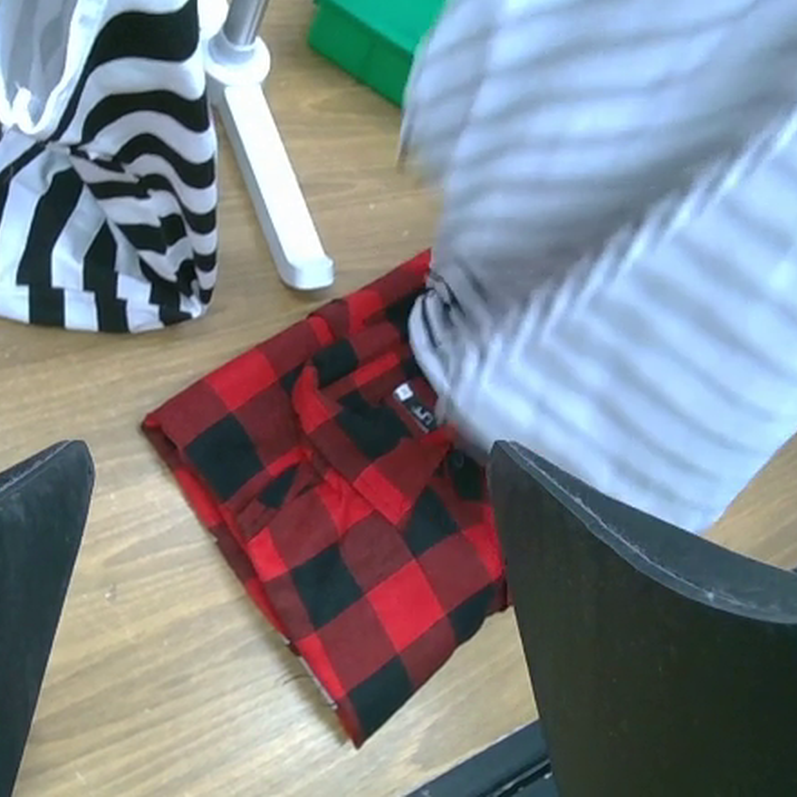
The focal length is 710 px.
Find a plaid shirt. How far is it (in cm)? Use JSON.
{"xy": [343, 506], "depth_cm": 42.0}
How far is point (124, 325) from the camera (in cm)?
41.8
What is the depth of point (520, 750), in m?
0.446
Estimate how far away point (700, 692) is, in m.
0.068
